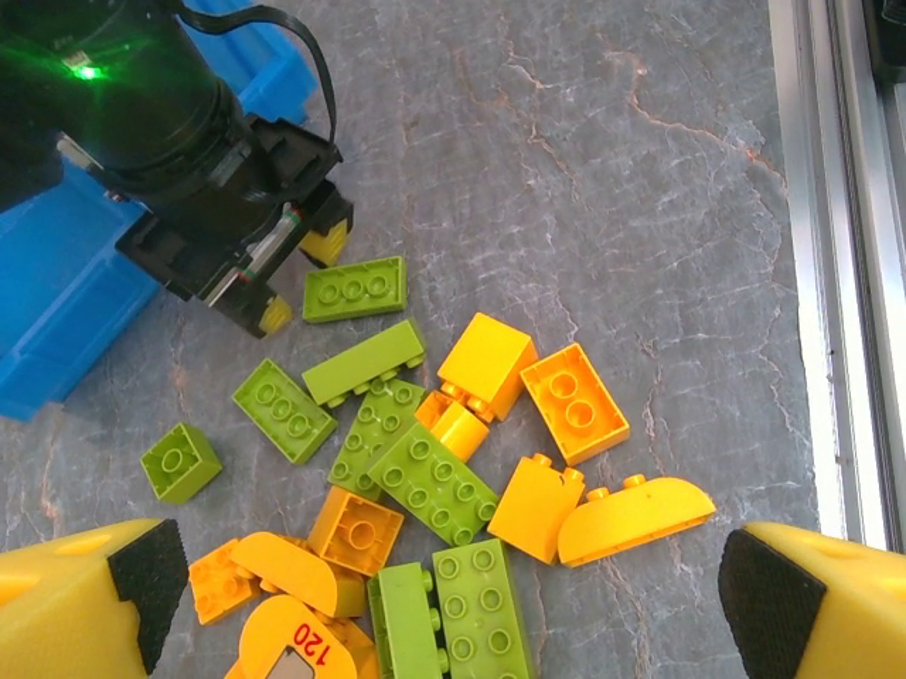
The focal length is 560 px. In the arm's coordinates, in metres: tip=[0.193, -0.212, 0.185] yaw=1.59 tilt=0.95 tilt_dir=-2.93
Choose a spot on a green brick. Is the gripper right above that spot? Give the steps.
Green brick: pixel (436, 484)
Where the gripper would land: (564, 591)
Offset right in the picture ≈ -0.049 m
Offset up in the picture ≈ 0.045 m
Picture right, in the arm's axes = (cos(yaw), sin(yaw)) = (cos(1.59), sin(1.59)) = (-0.019, 1.000)
Picture up, in the arm's axes = (-sin(yaw), cos(yaw)) = (-1.000, -0.019)
Move = offset right × picture right + offset up × picture up = -0.049 × (-0.019, 1.000) + 0.045 × (-1.000, -0.019) = (-0.044, -0.050) m
Target = tip + move = (0.193, -0.212) + (-0.044, -0.050) = (0.149, -0.262) m
Length of the move = √((-0.044)² + (-0.050)²) = 0.067 m
Lined up (within 0.02 m)? 0.067 ≥ 0.02, so no
